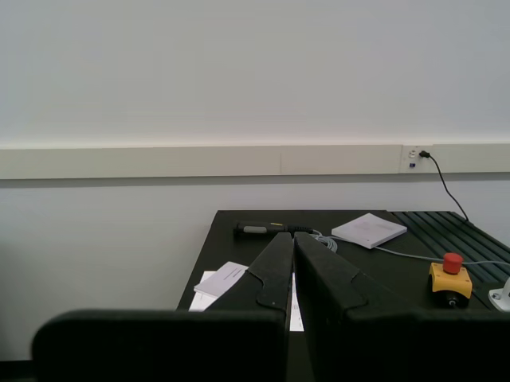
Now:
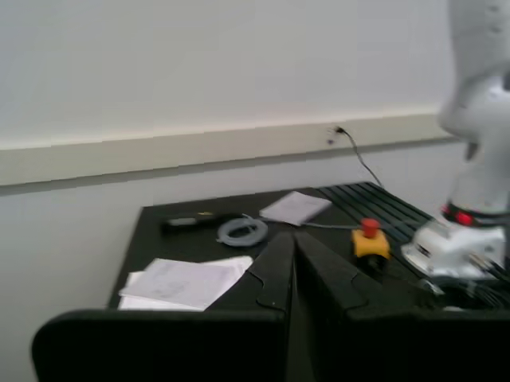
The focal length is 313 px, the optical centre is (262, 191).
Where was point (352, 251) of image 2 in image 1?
[430, 285]
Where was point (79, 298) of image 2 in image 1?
[154, 286]
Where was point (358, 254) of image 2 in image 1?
[434, 289]
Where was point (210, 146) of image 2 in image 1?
[288, 159]
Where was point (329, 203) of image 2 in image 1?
[404, 229]
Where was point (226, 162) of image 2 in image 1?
[302, 177]
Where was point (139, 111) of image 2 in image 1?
[226, 121]
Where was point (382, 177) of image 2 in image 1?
[468, 209]
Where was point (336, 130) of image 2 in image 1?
[420, 154]
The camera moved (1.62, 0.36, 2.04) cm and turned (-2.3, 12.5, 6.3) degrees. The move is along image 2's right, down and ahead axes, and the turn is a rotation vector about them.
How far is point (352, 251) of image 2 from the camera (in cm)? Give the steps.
Same point in image 1: (430, 285)
Lens distortion: small
Without the rotation = (430, 285) rotated by (2.3, -12.5, -6.3) degrees = (357, 250)
Shift in x = 357 - 352 = 5 px, too small to triangulate
Depth ≈ 79.7 cm
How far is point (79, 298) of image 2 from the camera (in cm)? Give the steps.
Same point in image 1: (154, 286)
Lens distortion: small
Without the rotation = (154, 286) rotated by (2.3, -12.5, -6.3) degrees = (84, 298)
Shift in x = 84 - 79 = 5 px, too small to triangulate
Depth ≈ 120.8 cm
